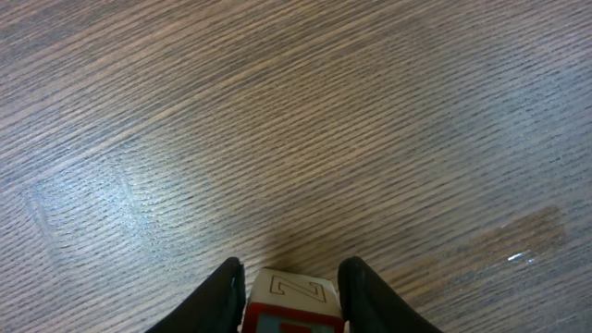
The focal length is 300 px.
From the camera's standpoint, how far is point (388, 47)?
0.394 ft

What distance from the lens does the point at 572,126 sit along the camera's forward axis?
0.12 metres

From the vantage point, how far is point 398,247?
119mm

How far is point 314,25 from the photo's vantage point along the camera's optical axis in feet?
0.39

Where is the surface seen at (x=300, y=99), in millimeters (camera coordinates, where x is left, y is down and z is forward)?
(-1, -27, 120)

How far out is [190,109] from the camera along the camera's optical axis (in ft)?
0.39

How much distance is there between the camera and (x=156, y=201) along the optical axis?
119 mm

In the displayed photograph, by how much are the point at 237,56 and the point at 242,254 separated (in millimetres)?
79

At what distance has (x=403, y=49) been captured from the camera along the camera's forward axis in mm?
120

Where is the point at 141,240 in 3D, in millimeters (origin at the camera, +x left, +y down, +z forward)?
(62, 29, 119)

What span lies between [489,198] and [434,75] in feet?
0.18

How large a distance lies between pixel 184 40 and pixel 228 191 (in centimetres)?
6.3

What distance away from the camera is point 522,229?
0.12 m

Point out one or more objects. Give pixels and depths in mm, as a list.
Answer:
- red-framed cube (293,301): 84 mm
